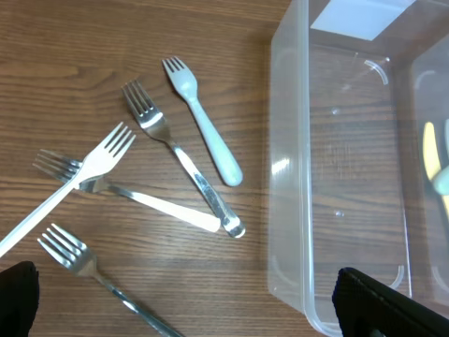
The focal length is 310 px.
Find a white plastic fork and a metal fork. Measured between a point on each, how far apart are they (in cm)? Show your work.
White plastic fork: pixel (183, 80), depth ≈ 32.7 cm
Metal fork: pixel (148, 115), depth ≈ 31.6 cm
Offset across the image ≈ 5.4 cm
Depth offset = 32.7 - 31.6 = 1.1 cm
Straight-line distance = √(offset across the image² + depth offset²) = √(5.4² + 1.1²) = 5.5 cm
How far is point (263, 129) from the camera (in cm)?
33.9
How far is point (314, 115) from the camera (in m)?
0.353
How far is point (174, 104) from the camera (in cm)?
33.0
